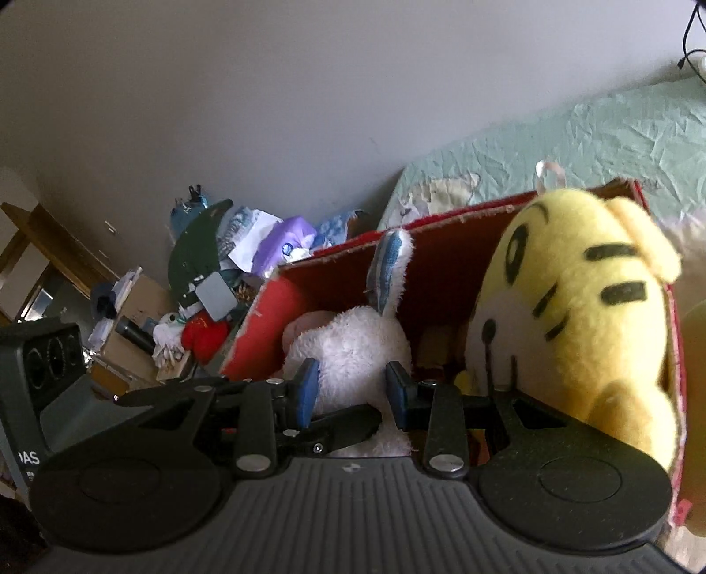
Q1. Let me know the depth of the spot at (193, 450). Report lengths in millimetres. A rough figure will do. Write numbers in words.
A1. fifty-six millimetres

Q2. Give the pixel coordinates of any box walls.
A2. (441, 230)

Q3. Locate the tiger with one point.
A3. (574, 300)

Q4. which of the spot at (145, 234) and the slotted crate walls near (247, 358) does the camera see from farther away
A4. not in frame

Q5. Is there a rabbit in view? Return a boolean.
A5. true

